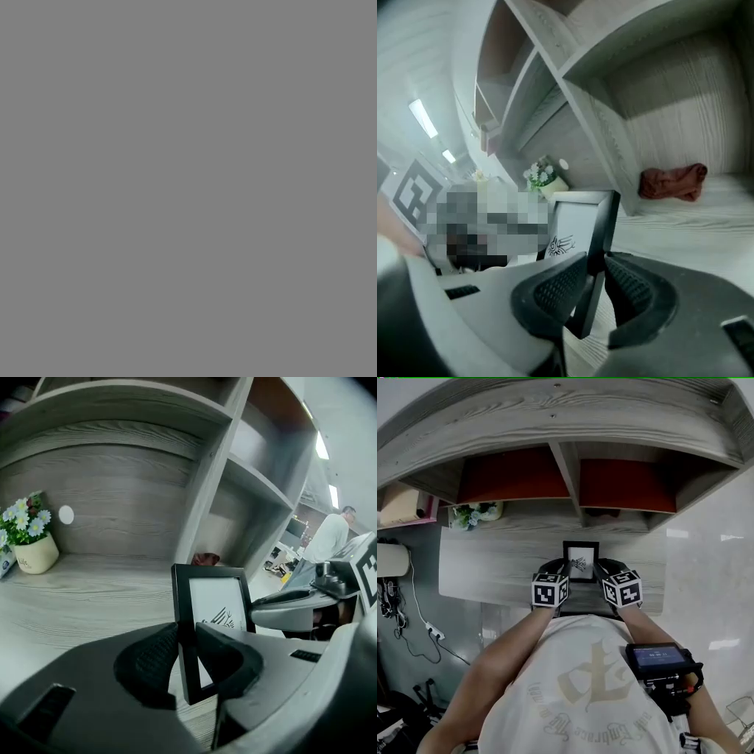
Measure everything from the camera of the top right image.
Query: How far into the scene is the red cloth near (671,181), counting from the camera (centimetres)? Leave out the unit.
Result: 18.8
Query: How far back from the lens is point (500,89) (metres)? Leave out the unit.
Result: 0.379
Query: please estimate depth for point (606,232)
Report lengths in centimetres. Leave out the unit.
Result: 10.8
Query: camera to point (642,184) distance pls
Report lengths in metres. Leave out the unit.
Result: 0.239
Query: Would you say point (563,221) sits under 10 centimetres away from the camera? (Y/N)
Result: N.
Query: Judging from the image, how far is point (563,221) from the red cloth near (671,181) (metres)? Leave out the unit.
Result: 0.218
